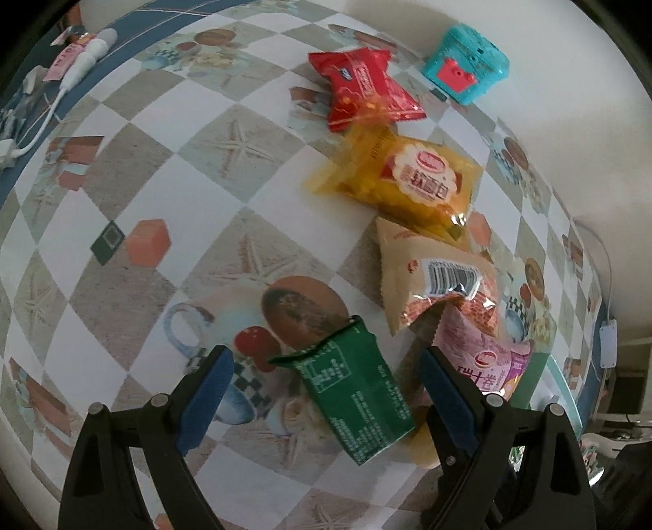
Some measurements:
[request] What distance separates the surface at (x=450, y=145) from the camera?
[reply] ~0.191 metres
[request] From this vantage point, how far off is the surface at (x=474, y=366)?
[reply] ~0.121 metres
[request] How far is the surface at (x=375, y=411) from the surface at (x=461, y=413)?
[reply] ~0.054 metres
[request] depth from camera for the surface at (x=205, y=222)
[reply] ~0.130 metres
